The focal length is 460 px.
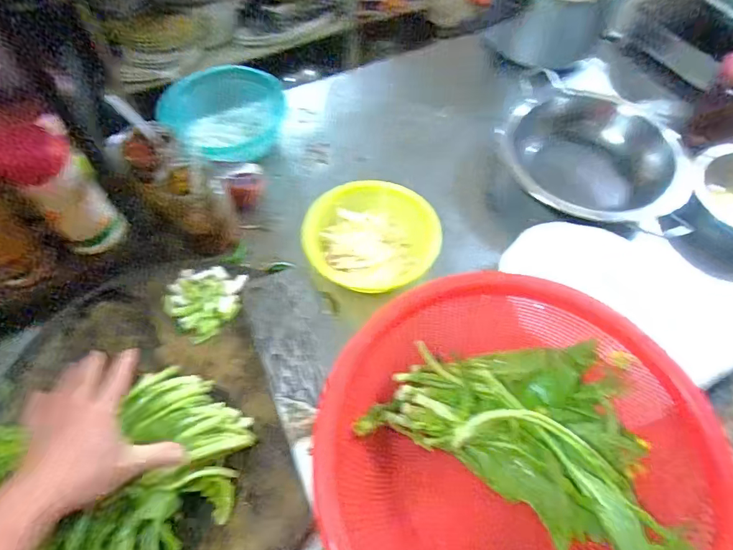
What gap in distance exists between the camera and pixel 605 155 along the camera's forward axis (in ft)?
2.499

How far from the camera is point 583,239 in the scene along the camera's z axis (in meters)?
1.084

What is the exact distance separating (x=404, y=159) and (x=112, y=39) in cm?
108.1

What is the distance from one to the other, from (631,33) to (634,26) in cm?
1.2

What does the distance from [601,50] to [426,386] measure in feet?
2.955

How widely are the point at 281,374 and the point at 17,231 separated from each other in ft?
1.203

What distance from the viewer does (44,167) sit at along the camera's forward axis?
0.495 metres

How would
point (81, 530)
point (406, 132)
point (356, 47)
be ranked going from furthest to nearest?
point (356, 47)
point (406, 132)
point (81, 530)

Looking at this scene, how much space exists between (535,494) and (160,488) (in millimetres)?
386

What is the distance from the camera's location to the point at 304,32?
170.1 centimetres

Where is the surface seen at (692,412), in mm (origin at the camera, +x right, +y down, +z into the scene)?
(311, 131, 443)

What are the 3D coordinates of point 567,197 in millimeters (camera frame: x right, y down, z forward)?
(357, -138, 824)

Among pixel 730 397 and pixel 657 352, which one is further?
pixel 730 397

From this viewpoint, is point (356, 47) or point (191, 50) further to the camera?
point (356, 47)

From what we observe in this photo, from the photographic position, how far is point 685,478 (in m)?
0.443

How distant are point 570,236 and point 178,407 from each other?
94.6 centimetres

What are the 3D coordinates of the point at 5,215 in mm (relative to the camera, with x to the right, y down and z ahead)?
(-424, -70, 545)

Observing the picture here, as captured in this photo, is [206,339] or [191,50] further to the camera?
[191,50]

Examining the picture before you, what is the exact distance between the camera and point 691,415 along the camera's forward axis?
444mm

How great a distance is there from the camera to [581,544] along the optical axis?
484 mm

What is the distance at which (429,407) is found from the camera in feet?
1.737

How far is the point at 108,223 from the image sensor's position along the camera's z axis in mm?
583

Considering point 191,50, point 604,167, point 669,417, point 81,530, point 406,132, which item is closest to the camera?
point 81,530
